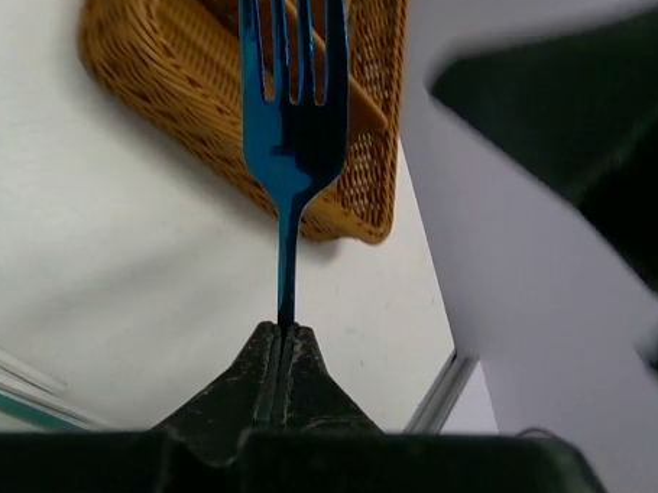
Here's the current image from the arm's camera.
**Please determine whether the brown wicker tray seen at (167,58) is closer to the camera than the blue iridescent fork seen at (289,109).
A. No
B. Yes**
A

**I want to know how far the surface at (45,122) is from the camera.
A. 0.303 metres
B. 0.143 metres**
A

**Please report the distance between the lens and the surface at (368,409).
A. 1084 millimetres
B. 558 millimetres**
B

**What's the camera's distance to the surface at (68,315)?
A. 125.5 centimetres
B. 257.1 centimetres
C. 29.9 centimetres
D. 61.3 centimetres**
C

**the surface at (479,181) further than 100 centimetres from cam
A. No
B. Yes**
A

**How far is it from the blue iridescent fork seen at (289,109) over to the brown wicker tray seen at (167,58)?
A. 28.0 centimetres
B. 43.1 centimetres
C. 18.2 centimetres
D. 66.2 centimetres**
C

